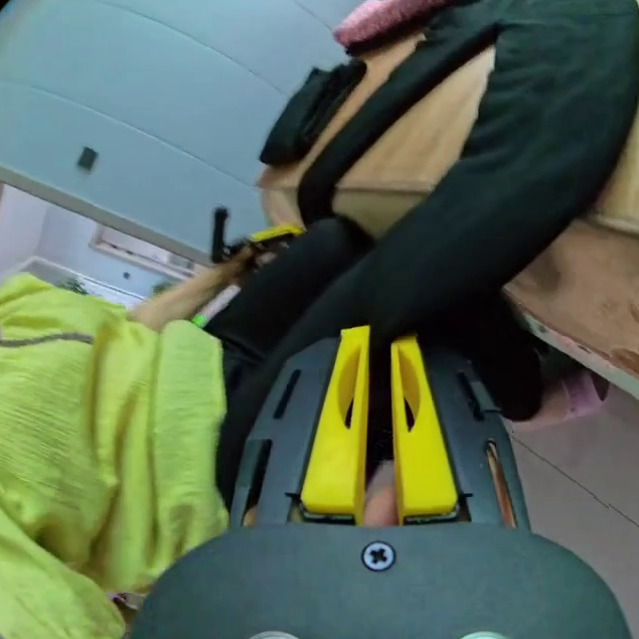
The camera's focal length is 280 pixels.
Is the spot at pixel x=582, y=341 further back in the scene than the spot at pixel x=431, y=435? Reply YES or NO.
=> YES
Quick one: depth of the spot at pixel x=281, y=153? Report lengths in cm. Just the number.
=> 75.4
In this picture, how far from the camera is the spot at pixel x=309, y=437? Report lengths in cm. Just the number.
=> 7.4
